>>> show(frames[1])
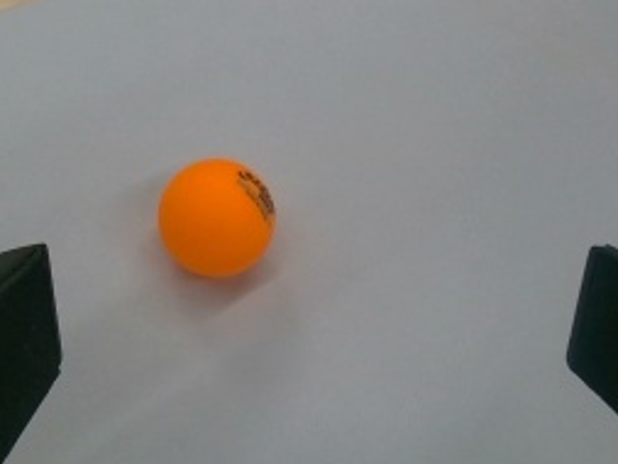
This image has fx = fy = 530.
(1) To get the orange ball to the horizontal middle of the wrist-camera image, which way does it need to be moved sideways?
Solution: right
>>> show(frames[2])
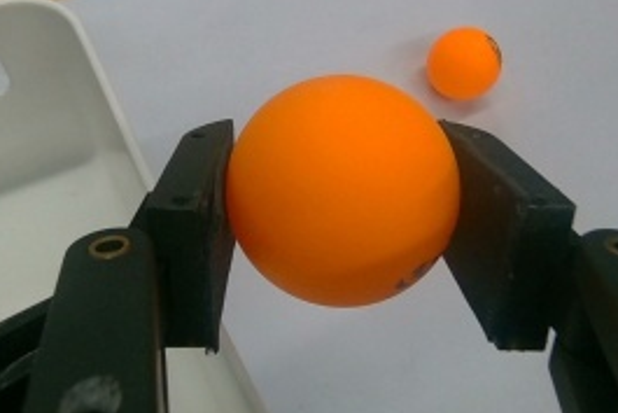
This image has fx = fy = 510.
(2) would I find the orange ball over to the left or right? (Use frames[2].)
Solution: right
